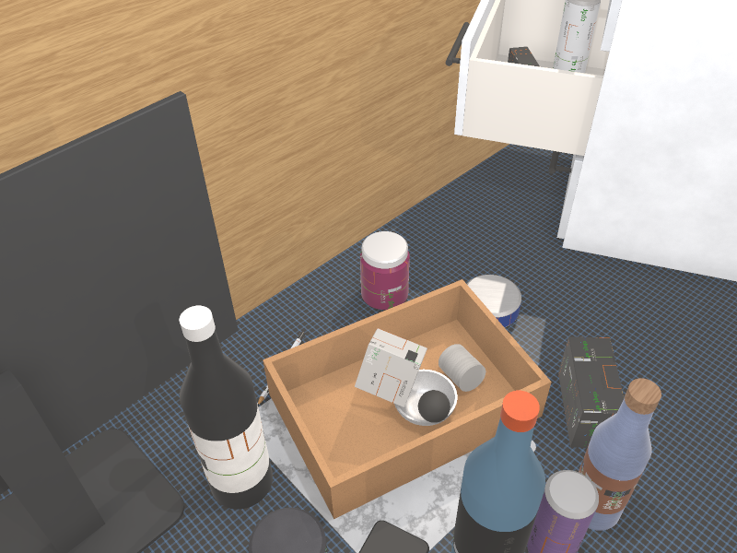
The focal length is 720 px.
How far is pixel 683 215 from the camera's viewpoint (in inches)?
41.28

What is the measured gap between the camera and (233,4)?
1022mm

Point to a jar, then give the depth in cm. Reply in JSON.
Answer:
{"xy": [384, 270], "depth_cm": 100.9}

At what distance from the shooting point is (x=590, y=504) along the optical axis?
0.71 metres

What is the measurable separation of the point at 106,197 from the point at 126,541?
0.41 metres

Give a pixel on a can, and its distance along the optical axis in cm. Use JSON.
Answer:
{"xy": [497, 297], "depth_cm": 103.7}

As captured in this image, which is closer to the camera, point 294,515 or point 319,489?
point 294,515

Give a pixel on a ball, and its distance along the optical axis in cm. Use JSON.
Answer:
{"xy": [434, 405], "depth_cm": 86.7}

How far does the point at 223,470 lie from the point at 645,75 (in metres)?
0.71

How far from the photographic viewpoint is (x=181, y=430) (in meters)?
0.93

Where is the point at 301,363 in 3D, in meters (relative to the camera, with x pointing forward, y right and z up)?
(0.939, -0.087, -0.114)

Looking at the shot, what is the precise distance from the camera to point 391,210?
158.4cm

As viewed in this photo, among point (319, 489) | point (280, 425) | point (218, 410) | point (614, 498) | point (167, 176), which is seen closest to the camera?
point (167, 176)

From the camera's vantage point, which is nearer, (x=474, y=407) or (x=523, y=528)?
(x=523, y=528)

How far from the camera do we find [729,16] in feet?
2.77

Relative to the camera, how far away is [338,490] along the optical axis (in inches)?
31.42

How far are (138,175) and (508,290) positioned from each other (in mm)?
584

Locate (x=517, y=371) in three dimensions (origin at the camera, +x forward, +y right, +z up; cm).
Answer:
(93.3, 19.4, -12.4)

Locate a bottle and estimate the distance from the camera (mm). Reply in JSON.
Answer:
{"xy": [620, 452], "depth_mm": 721}

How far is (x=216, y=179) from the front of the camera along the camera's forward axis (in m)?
1.17

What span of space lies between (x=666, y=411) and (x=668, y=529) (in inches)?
6.55
